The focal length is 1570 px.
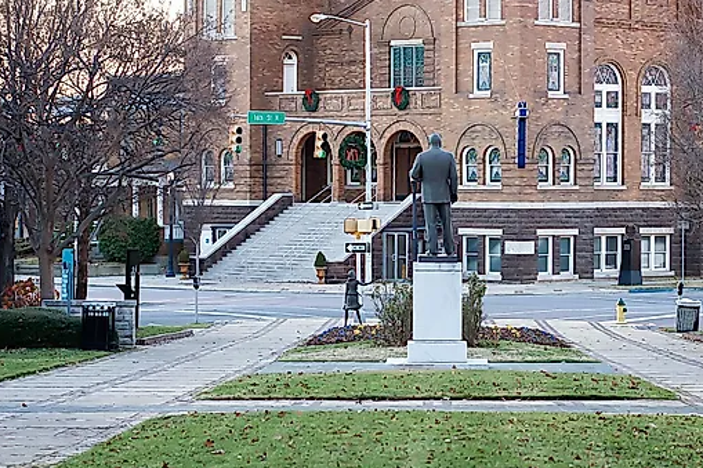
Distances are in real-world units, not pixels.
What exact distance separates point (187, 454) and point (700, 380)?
1148 centimetres

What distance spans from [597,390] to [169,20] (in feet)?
93.0

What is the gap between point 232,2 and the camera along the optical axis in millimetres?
72985

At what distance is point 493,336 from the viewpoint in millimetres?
31679

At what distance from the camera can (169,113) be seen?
37.0 metres

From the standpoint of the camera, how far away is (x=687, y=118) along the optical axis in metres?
47.1

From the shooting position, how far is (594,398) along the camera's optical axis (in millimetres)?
20615

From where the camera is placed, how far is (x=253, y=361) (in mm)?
28575

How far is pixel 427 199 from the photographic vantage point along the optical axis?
2724 cm

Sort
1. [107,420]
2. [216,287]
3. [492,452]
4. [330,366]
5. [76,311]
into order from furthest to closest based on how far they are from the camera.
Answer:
1. [216,287]
2. [76,311]
3. [330,366]
4. [107,420]
5. [492,452]

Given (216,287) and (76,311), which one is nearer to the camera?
(76,311)

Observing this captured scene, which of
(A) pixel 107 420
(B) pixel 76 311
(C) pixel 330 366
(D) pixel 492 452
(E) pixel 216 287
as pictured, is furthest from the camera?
(E) pixel 216 287

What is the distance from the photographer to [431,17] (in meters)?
72.2

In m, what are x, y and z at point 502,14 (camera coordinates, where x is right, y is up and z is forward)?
(6.37, 9.30, 66.27)

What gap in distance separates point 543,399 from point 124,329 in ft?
44.9

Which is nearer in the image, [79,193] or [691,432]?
[691,432]

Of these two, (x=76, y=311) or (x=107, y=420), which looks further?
(x=76, y=311)

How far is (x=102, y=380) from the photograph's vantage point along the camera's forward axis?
24613 mm

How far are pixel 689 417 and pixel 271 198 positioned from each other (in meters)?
54.9

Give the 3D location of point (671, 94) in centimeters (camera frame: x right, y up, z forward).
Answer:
(1157, 504, 5629)

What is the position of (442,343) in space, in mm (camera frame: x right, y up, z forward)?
(1519, -1818, 26219)

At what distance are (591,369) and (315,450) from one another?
38.0 feet

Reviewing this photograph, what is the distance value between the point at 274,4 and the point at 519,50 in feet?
44.3
